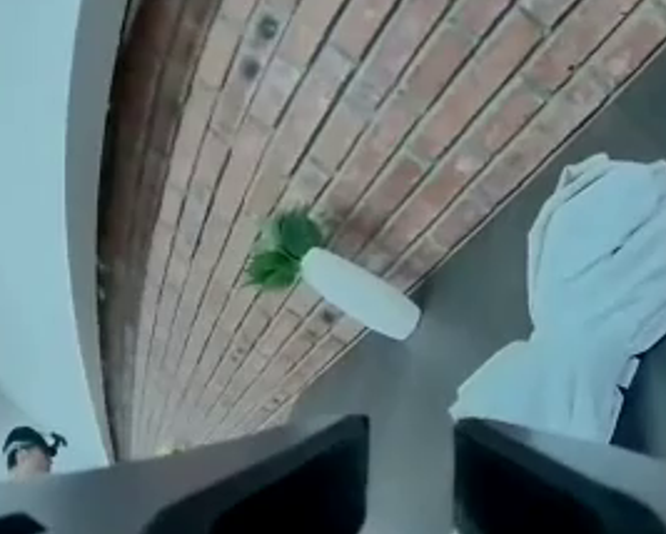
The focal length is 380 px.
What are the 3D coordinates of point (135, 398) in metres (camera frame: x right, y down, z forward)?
(-0.963, 0.635, 1.749)

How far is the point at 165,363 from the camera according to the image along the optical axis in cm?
133.1

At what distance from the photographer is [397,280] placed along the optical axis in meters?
0.700

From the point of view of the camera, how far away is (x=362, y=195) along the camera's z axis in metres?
0.611

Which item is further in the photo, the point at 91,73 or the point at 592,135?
the point at 91,73

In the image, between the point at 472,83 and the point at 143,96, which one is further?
the point at 143,96

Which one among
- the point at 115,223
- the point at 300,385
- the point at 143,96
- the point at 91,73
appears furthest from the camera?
the point at 300,385

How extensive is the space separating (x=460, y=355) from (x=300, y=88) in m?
0.438

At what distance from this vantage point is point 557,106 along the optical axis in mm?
411

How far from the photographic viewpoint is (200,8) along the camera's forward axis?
1.654ft

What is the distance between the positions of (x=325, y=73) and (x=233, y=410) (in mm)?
1250

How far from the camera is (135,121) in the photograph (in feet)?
2.254

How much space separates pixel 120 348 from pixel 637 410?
161.4cm

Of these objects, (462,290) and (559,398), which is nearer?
(559,398)

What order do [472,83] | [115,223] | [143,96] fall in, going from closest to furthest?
[472,83], [143,96], [115,223]

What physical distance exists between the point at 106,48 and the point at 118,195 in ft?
1.277

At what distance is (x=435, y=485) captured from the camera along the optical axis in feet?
1.073

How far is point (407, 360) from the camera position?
21.45 inches

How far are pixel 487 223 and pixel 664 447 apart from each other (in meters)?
0.437

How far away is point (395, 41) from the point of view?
0.442 meters

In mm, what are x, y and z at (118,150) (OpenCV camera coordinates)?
(-466, -237, 754)

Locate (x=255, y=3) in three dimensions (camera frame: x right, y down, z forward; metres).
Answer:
(-0.125, -0.374, 0.473)

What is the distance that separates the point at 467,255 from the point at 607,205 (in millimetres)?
374
